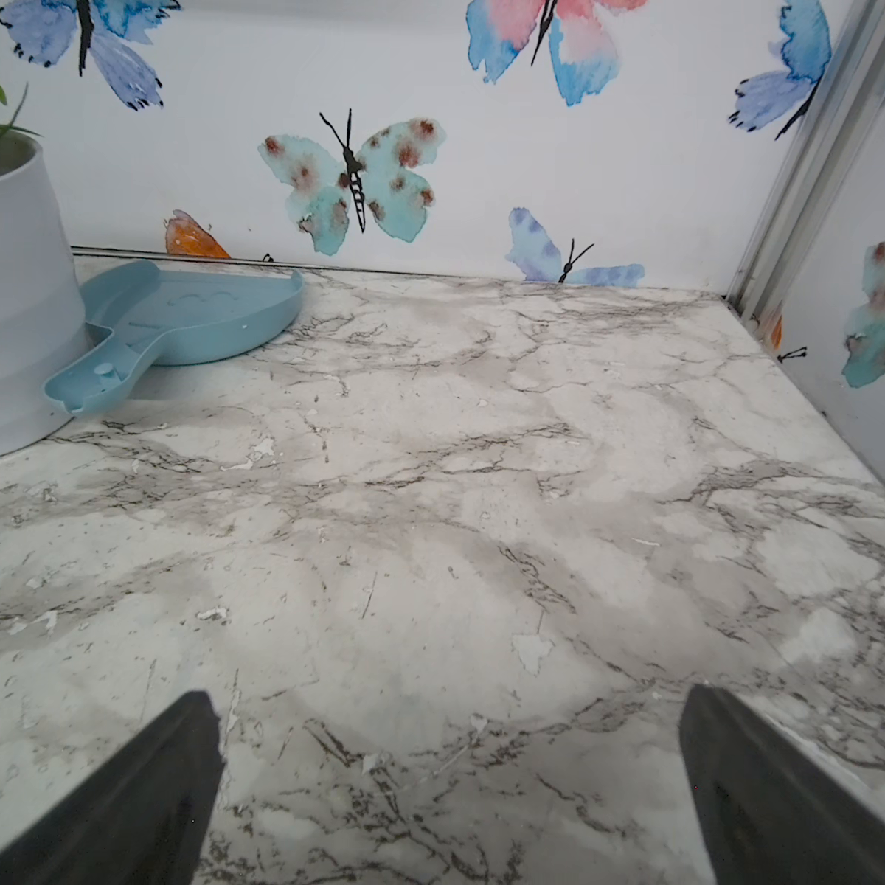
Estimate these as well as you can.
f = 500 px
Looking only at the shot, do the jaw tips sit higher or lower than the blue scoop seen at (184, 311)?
lower
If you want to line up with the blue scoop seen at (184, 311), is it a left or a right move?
left
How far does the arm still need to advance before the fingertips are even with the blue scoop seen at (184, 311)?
approximately 11 in
